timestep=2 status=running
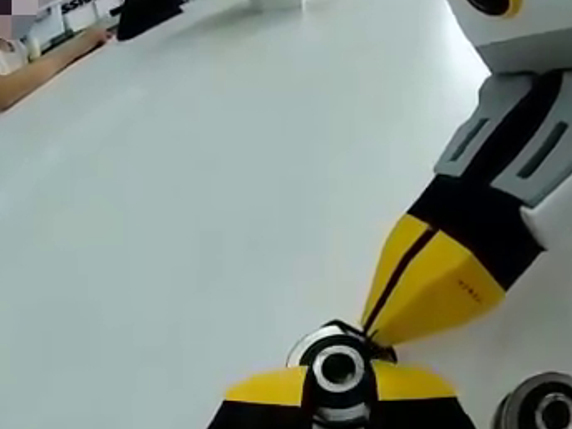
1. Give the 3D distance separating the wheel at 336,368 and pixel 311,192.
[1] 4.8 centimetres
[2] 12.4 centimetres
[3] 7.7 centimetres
2
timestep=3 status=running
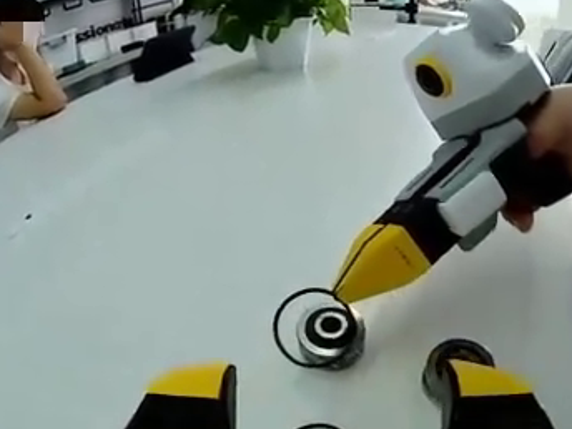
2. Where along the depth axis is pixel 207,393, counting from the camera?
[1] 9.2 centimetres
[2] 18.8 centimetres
1
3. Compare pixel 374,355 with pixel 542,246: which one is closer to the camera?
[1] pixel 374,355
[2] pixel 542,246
1
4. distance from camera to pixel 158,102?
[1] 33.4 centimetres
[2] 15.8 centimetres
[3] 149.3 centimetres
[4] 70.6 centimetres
4
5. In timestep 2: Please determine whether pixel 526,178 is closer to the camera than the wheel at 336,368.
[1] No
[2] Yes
2
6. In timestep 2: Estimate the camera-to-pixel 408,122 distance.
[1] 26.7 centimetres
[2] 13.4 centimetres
1
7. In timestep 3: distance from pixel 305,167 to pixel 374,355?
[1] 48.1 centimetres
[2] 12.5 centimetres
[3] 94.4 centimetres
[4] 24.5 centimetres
4
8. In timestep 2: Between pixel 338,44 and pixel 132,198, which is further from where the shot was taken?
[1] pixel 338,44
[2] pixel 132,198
1
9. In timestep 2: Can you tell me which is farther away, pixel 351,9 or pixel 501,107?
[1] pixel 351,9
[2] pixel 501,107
1
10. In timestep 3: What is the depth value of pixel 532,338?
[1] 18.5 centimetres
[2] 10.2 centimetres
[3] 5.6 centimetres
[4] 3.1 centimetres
1
